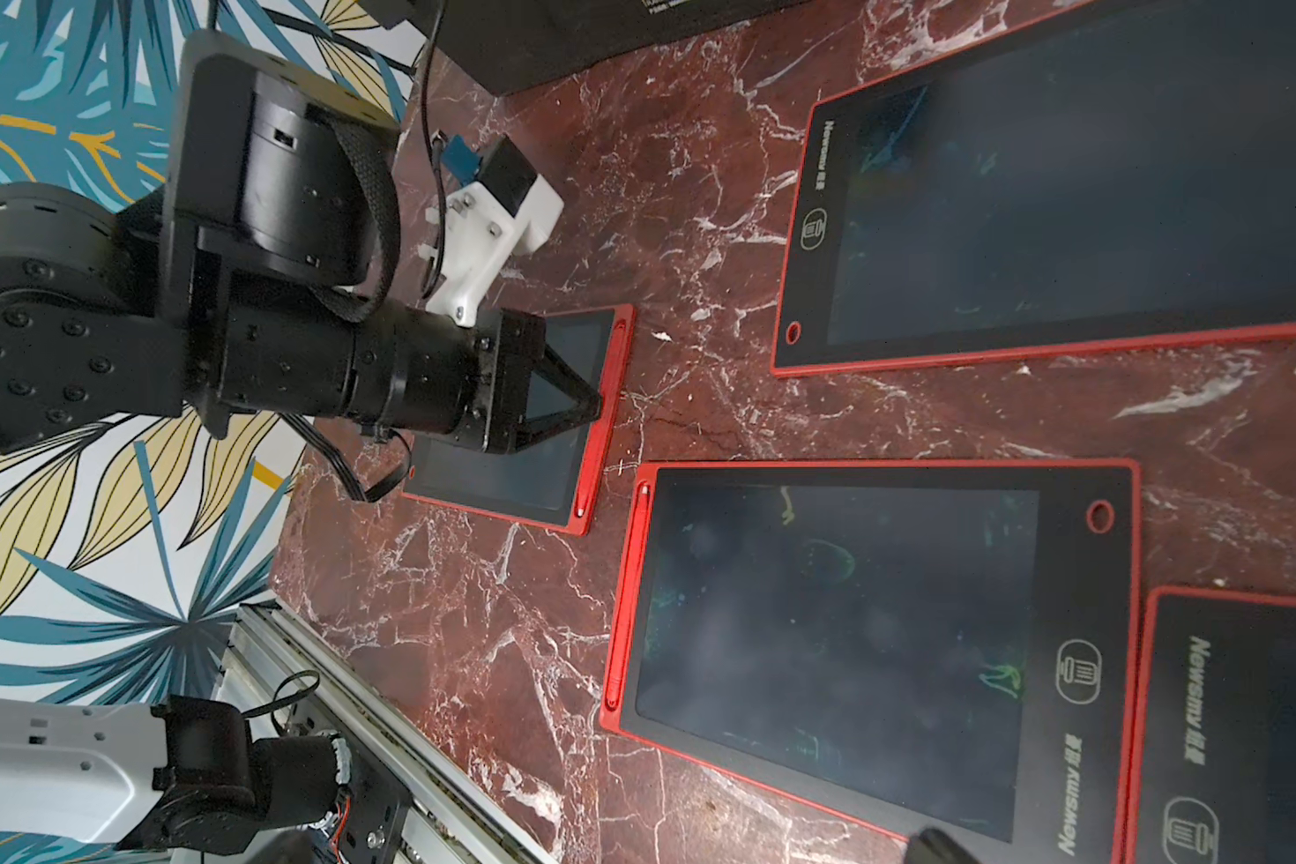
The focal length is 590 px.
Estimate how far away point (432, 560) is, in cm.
47.6
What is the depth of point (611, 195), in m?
0.420
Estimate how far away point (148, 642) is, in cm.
65.0
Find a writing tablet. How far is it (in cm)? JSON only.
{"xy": [1157, 170], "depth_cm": 22.1}
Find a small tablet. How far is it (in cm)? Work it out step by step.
Pixel: (875, 626)
Edges: (610, 647), (1132, 687)
Size in the image = sqrt((1132 - 610)^2 + (687 - 647)^2) = 524 px
Physical size ≈ 22.3 cm
Distance from the camera = focal length * physical size / size in the image = 590 * 22.3 / 524 = 25.1 cm
